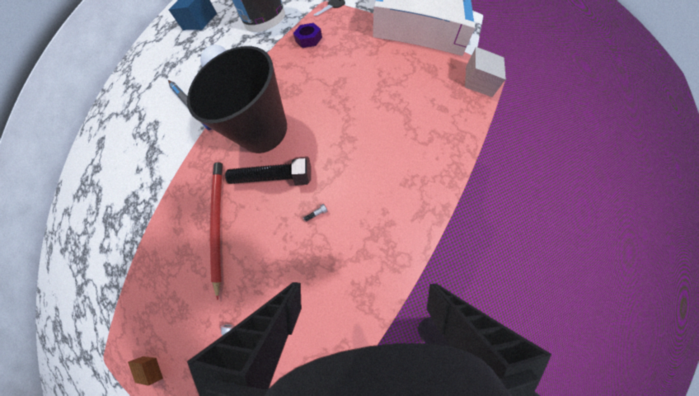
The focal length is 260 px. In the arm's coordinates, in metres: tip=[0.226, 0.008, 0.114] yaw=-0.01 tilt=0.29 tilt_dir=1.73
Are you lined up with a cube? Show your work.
Cube: pixel (485, 72)
Where the gripper would land: (363, 280)
Error right in the picture: about 0.134 m
Error up in the picture: about 0.214 m
Picture right, in the arm's axes = (cos(yaw), sin(yaw)) = (cos(-0.01), sin(-0.01)) = (1.000, -0.010)
Picture up, in the arm's axes = (-sin(yaw), cos(yaw)) = (0.010, 1.000)
Move = error right * picture right + error up * picture up = 0.134 * (1.000, -0.010) + 0.214 * (0.010, 1.000) = (0.136, 0.213) m
Target = tip + move = (0.226, 0.008) + (0.136, 0.213) = (0.362, 0.221) m
Distance to move = sqrt(0.136^2 + 0.213^2) = 0.253 m
Lined up (within 0.02 m)? 0.253 >= 0.02, so no
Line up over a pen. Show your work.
Pen: pixel (215, 227)
Where the gripper would land: (363, 280)
Error right in the picture: about -0.149 m
Error up in the picture: about 0.043 m
Picture right, in the arm's axes = (cos(yaw), sin(yaw)) = (cos(-0.01), sin(-0.01)) = (1.000, -0.010)
Picture up, in the arm's axes = (-sin(yaw), cos(yaw)) = (0.010, 1.000)
Move = error right * picture right + error up * picture up = -0.149 * (1.000, -0.010) + 0.043 * (0.010, 1.000) = (-0.149, 0.044) m
Target = tip + move = (0.226, 0.008) + (-0.149, 0.044) = (0.077, 0.052) m
Distance to move = sqrt((-0.149)^2 + 0.044^2) = 0.155 m
Lined up before moving (within 0.02 m)? 0.155 >= 0.02, so no
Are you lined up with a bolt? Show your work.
Bolt: pixel (316, 213)
Where the gripper would land: (363, 280)
Error right in the picture: about -0.045 m
Error up in the picture: about 0.061 m
Picture right, in the arm's axes = (cos(yaw), sin(yaw)) = (cos(-0.01), sin(-0.01)) = (1.000, -0.010)
Picture up, in the arm's axes = (-sin(yaw), cos(yaw)) = (0.010, 1.000)
Move = error right * picture right + error up * picture up = -0.045 * (1.000, -0.010) + 0.061 * (0.010, 1.000) = (-0.044, 0.061) m
Target = tip + move = (0.226, 0.008) + (-0.044, 0.061) = (0.182, 0.069) m
Distance to move = sqrt((-0.044)^2 + 0.061^2) = 0.075 m
Lined up (within 0.02 m)? 0.075 >= 0.02, so no
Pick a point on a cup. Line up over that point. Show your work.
Cup: pixel (234, 92)
Where the gripper would land: (363, 280)
Error right in the picture: about -0.134 m
Error up in the picture: about 0.177 m
Picture right, in the arm's axes = (cos(yaw), sin(yaw)) = (cos(-0.01), sin(-0.01)) = (1.000, -0.010)
Picture up, in the arm's axes = (-sin(yaw), cos(yaw)) = (0.010, 1.000)
Move = error right * picture right + error up * picture up = -0.134 * (1.000, -0.010) + 0.177 * (0.010, 1.000) = (-0.132, 0.178) m
Target = tip + move = (0.226, 0.008) + (-0.132, 0.178) = (0.094, 0.186) m
Distance to move = sqrt((-0.132)^2 + 0.178^2) = 0.222 m
Lined up before moving (within 0.02 m)? 0.222 >= 0.02, so no
